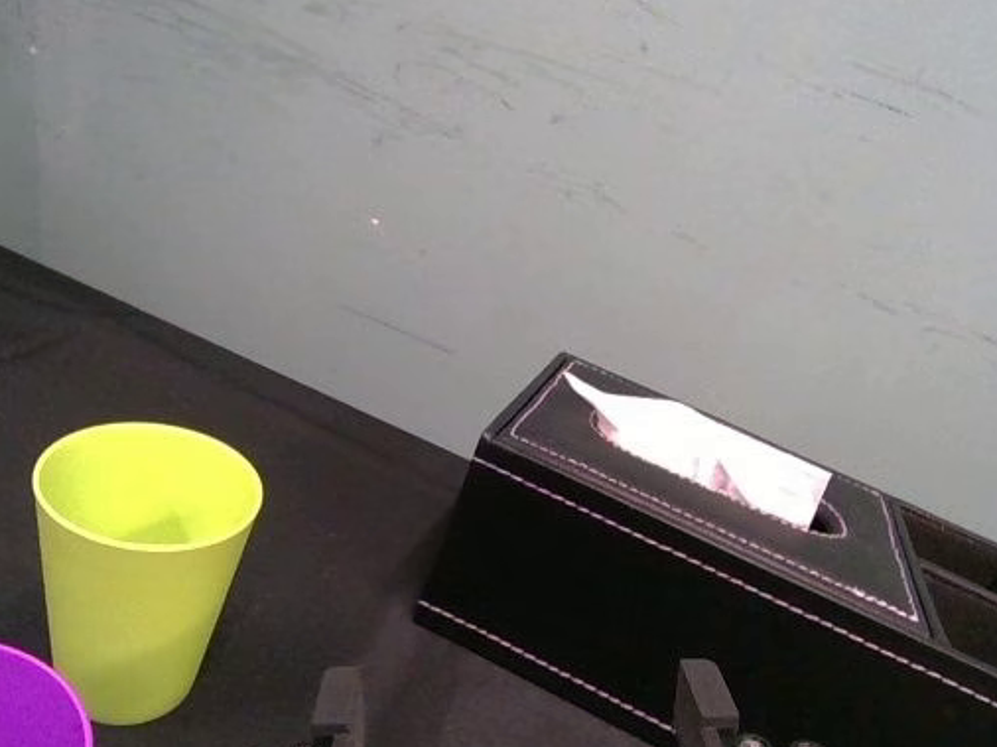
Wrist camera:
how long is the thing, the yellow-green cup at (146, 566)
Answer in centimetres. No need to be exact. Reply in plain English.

The length of the yellow-green cup at (146, 566) is about 9 centimetres.

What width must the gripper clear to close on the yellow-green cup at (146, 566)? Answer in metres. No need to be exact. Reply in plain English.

The physical width of the yellow-green cup at (146, 566) comes out to 0.06 metres.

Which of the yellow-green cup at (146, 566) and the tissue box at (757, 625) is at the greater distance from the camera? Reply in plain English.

Out of the yellow-green cup at (146, 566) and the tissue box at (757, 625), the one further from the camera is the tissue box.

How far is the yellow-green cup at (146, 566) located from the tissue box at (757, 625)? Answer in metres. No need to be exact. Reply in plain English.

The vector from the yellow-green cup at (146, 566) to the tissue box at (757, 625) has a length of 0.21 metres.

